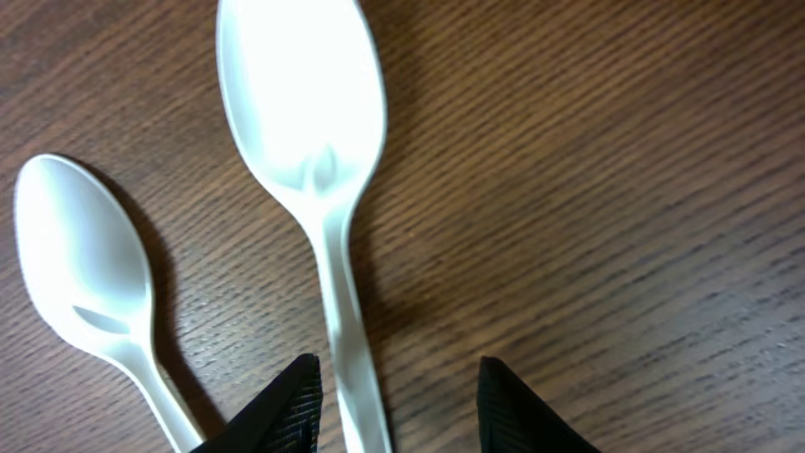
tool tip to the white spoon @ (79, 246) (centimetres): 9.4
